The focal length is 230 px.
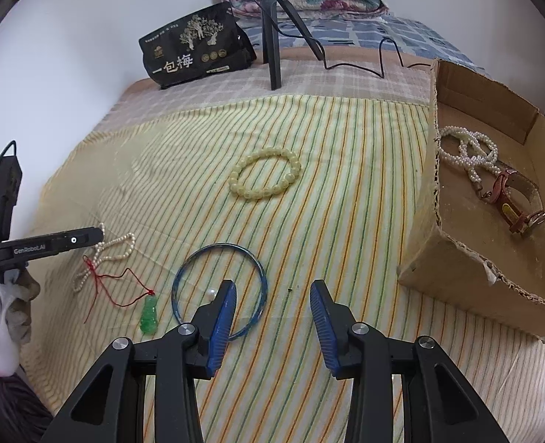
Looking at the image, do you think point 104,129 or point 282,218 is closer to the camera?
point 282,218

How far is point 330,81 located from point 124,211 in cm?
30.9

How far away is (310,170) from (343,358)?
150 millimetres

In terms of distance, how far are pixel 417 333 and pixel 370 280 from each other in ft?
0.15

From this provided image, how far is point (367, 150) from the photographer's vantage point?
0.18 meters

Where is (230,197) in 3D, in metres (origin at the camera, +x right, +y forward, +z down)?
(-0.034, 0.186, -0.020)

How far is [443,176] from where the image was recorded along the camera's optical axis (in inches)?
5.75

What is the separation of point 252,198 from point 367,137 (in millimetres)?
120

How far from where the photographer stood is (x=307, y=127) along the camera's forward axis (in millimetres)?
213

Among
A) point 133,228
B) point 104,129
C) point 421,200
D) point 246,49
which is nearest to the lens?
point 421,200

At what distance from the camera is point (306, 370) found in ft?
0.35

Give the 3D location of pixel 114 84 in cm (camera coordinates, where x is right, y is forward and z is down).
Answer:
(-44.7, 44.2, -39.1)

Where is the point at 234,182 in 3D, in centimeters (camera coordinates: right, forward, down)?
(-3.2, 18.8, -3.3)

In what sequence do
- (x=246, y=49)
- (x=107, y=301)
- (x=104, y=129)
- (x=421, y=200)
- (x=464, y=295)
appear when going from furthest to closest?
(x=104, y=129), (x=246, y=49), (x=107, y=301), (x=421, y=200), (x=464, y=295)

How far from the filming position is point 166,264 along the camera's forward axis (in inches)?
6.45

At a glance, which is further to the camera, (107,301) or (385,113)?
(385,113)

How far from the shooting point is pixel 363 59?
0.30 meters

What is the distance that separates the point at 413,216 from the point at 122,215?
0.888ft

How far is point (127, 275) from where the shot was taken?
0.17 m

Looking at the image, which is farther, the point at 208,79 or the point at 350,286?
the point at 208,79

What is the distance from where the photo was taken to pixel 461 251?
0.06m

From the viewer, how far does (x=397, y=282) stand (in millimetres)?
122

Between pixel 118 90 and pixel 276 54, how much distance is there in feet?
1.66
